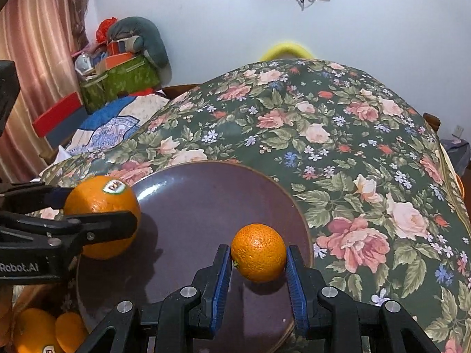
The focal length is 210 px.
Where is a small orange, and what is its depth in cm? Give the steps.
Position in the image: (258, 253)
Endpoints: (258, 223), (258, 283)
Size in the image = 283 - 223 = 60 px
Real size: about 3.3 cm
Distance from the camera = focal length * real size / size in the image = 210 * 3.3 / 60 = 11.6 cm
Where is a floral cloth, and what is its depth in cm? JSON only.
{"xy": [365, 165], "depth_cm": 22.5}
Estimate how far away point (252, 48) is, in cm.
107.5
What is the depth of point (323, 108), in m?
0.32
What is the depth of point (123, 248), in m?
0.13
